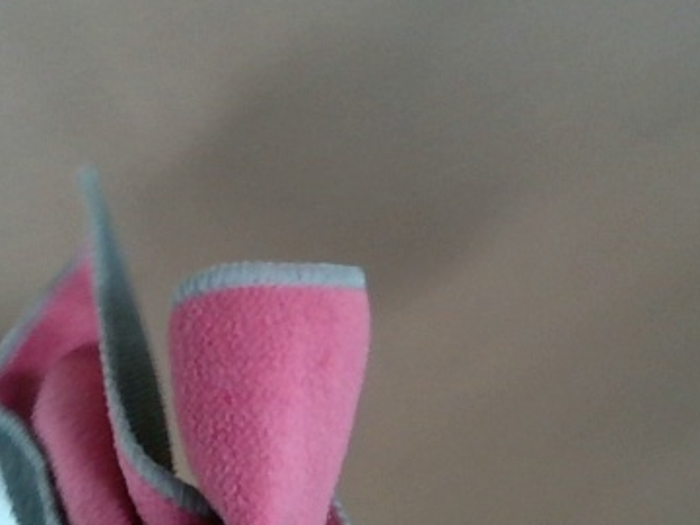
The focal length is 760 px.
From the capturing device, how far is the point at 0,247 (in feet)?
1.165

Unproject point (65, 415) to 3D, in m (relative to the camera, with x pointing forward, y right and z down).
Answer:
(0.166, -0.065, 0.035)

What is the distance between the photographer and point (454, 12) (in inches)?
15.88

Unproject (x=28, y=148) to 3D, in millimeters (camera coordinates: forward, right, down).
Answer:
(347, -150, -53)

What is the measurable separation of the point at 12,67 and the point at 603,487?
481 millimetres

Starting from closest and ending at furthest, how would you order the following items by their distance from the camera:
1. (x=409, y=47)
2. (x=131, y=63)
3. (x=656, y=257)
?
(x=131, y=63) → (x=409, y=47) → (x=656, y=257)

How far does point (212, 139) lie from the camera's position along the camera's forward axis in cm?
37.8

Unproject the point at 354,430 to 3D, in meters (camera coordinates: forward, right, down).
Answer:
(0.464, 0.003, 0.105)

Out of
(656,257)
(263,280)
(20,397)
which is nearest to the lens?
(263,280)

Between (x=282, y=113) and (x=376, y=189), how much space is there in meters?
0.068

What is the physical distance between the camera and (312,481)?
0.152m

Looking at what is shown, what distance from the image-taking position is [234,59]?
1.214ft

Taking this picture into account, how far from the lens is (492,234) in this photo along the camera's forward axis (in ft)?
1.492

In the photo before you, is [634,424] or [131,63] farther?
[634,424]

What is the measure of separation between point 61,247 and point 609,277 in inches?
13.27

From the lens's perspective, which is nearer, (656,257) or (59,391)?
(59,391)

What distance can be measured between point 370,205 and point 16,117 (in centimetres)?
18.4

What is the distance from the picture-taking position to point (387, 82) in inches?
15.82

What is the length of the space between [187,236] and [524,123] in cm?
19.9

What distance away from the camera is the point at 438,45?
406 mm

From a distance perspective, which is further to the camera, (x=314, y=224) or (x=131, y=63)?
(x=314, y=224)

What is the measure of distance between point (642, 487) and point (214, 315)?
20.49 inches

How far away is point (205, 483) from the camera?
0.488ft
